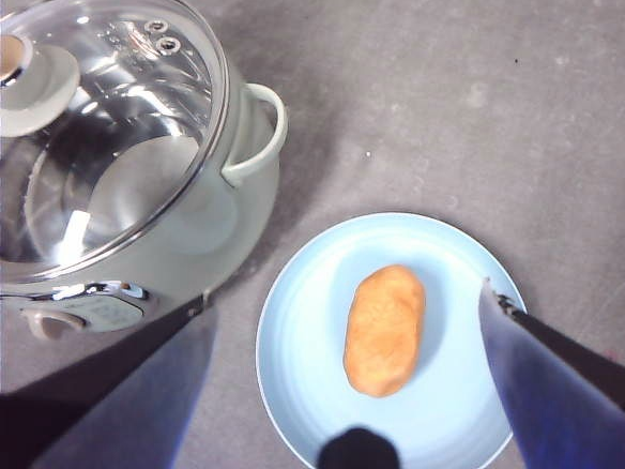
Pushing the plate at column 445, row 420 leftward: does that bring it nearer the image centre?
yes
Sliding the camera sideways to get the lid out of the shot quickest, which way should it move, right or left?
right
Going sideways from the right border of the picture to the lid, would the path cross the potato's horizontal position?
yes
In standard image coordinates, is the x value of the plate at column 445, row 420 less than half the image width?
no
